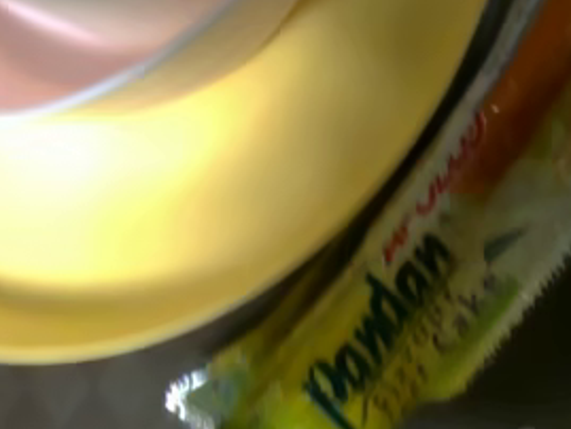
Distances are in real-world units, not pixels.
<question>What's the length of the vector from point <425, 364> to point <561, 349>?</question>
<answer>2.6cm</answer>
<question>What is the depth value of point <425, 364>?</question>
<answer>13.2cm</answer>
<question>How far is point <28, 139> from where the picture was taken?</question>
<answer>16.2cm</answer>
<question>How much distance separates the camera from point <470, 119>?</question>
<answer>13.3cm</answer>
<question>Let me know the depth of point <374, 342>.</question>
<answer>13.3cm</answer>
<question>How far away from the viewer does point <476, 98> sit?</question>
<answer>13.4cm</answer>
